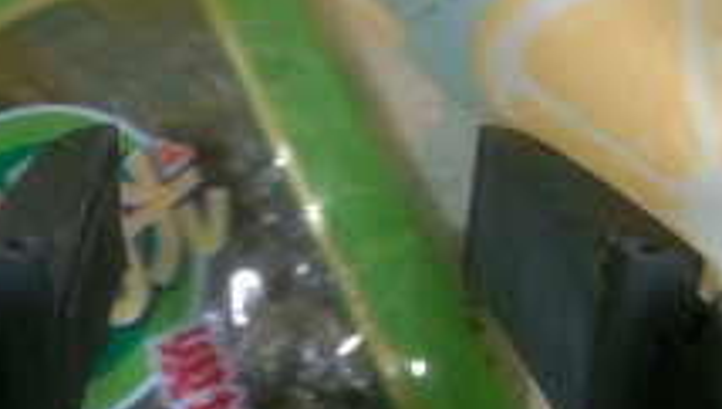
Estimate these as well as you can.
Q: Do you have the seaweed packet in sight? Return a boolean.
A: True
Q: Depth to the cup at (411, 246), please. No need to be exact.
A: I can't see the cup here.
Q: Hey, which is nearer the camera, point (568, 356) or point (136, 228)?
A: Point (568, 356), I think.
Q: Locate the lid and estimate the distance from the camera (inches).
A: No lid in view, so I can't say.
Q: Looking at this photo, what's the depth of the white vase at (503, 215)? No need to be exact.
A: I don't see a white vase.
